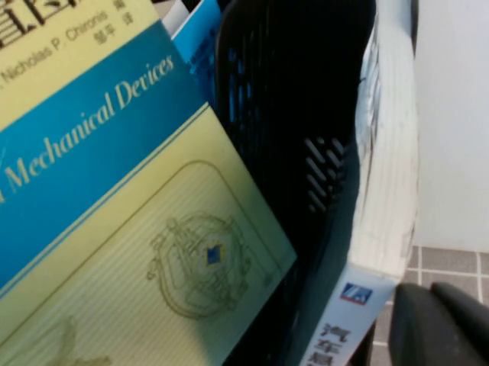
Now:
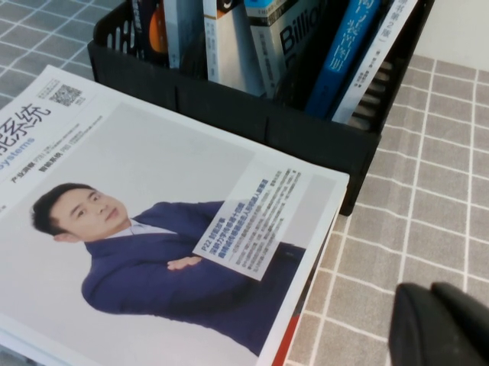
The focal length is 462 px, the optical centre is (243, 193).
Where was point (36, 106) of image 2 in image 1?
out of view
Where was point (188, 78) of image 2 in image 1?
out of view
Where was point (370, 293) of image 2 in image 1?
out of view
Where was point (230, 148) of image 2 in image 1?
out of view
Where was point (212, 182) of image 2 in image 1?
out of view
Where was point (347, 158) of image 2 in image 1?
out of view
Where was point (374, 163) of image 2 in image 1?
out of view
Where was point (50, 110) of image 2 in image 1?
out of view
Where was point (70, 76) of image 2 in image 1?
out of view
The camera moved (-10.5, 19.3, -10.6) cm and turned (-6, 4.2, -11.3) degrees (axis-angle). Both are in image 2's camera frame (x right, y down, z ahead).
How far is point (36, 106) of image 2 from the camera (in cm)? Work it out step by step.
In image 1: out of view, so can't triangulate
Estimated depth ≈ 40.1 cm
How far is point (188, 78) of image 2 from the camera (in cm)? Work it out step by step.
In image 1: out of view, so can't triangulate
Estimated depth ≈ 36.8 cm
